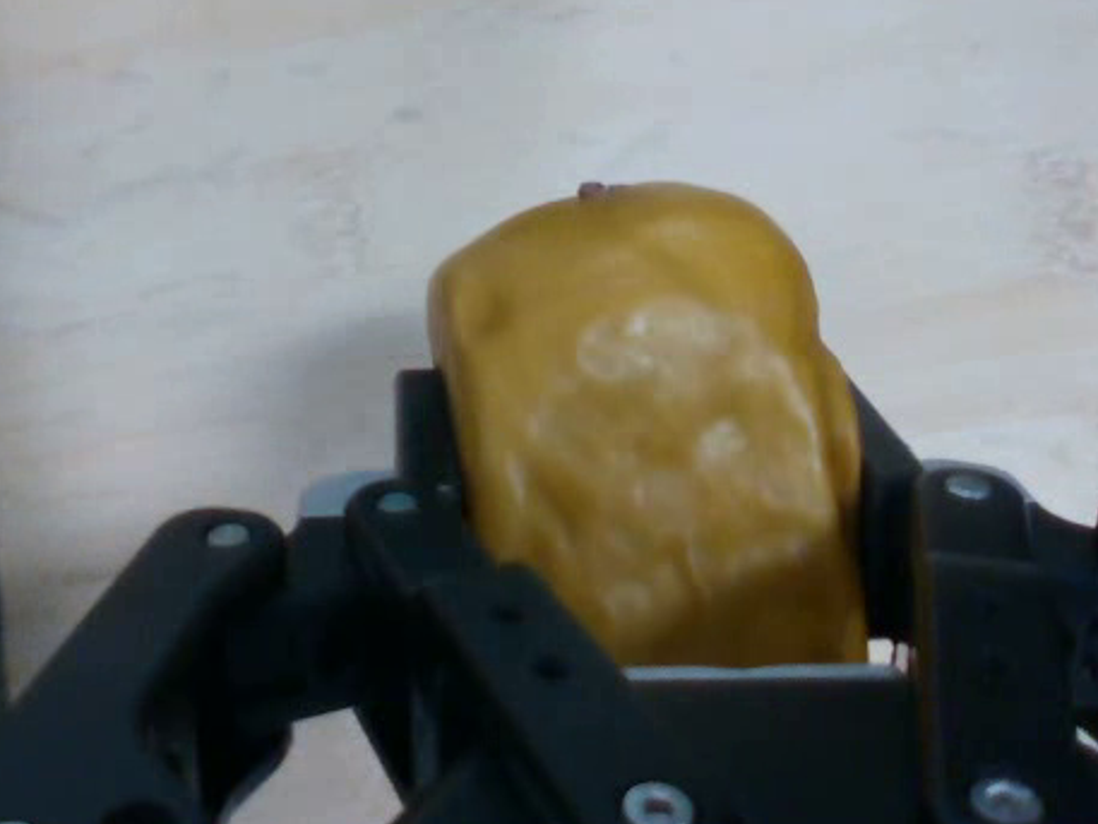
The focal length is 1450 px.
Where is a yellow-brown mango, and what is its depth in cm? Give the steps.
Position in the image: (649, 399)
Endpoints: (456, 434), (855, 419)
Span in pixels = sqrt((855 - 456)**2 + (434 - 419)**2) = 399 px
Real span ~ 4.5 cm
Depth = focal length * real span / span in pixels = 1450 * 4.5 / 399 = 16.4 cm
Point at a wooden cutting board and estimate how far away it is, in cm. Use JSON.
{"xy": [215, 181], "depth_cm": 27.9}
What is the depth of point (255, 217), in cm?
27.7
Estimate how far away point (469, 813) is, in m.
0.102
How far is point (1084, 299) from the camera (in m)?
0.268
